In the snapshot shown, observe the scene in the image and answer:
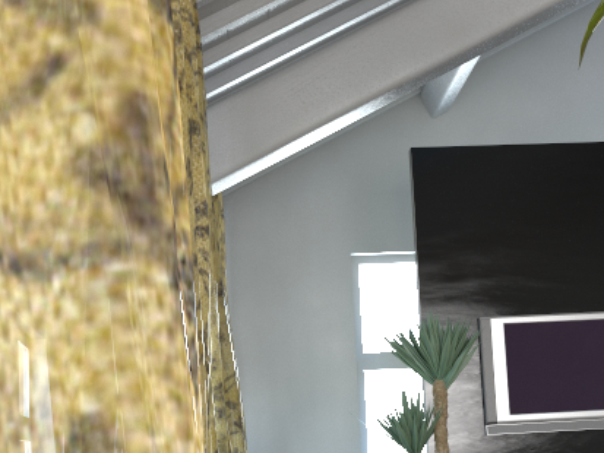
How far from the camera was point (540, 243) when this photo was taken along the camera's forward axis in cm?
718

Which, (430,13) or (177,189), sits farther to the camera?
(177,189)

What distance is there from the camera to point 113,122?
13.1 metres

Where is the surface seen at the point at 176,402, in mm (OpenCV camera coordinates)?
(-1076, 1516, 11214)

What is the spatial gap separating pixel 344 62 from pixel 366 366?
3583 mm

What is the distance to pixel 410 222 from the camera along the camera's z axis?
8.87 metres

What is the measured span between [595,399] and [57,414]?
25.2ft

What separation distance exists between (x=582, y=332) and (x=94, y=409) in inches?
299

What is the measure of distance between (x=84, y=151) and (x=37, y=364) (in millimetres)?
3622

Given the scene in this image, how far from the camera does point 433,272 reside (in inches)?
281

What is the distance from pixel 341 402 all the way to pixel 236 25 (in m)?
3.63

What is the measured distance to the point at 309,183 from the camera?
8.89 metres

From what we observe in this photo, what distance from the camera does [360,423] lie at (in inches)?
344

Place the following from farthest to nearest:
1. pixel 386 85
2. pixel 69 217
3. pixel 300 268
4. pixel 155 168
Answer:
pixel 69 217, pixel 155 168, pixel 300 268, pixel 386 85

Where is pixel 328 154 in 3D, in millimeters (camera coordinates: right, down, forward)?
(184, -498, 8937)

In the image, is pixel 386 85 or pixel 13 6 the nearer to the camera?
pixel 386 85

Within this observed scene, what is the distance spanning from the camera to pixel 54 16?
42.1ft

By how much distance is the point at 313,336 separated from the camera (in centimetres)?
872

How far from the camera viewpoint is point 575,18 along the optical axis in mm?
9177

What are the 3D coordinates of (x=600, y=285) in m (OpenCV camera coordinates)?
(1.66, 0.33, 7.15)

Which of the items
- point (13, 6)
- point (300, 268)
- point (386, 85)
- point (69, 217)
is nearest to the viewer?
point (386, 85)

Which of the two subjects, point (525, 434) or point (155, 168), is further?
point (155, 168)

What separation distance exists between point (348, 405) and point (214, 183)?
344cm
